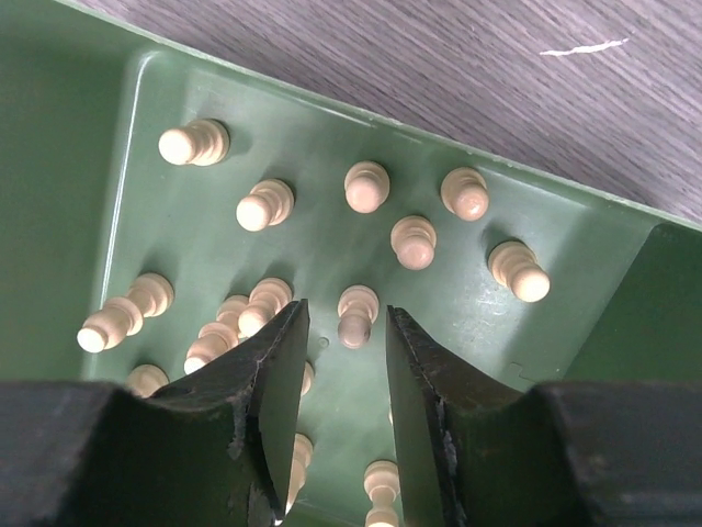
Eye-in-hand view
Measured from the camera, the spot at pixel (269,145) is 15.1 centimetres away.
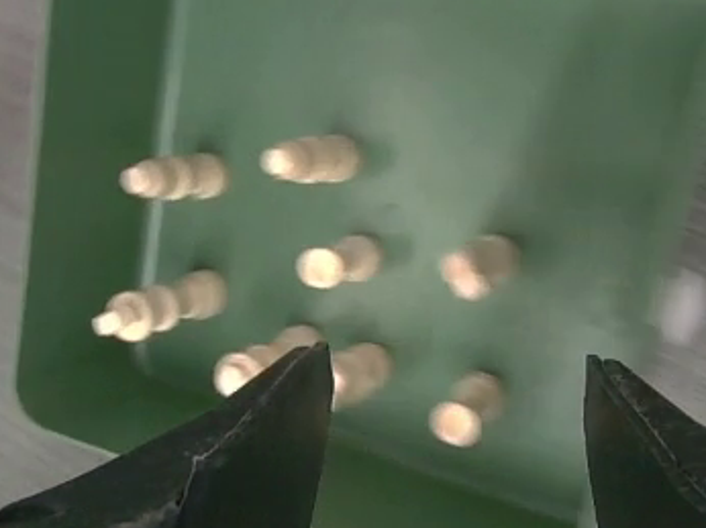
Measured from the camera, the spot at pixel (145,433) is 28.7 centimetres away.
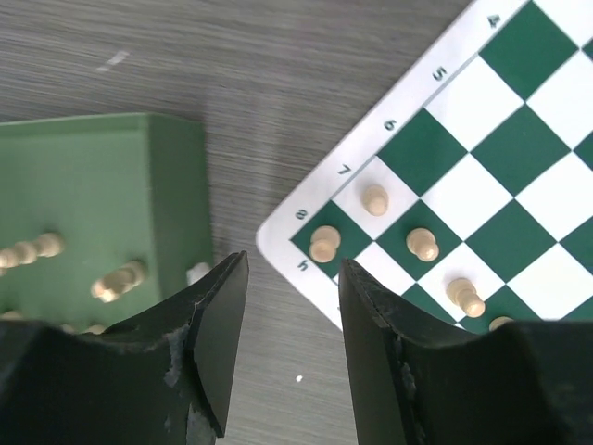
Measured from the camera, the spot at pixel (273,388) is 25.3 centimetres away.
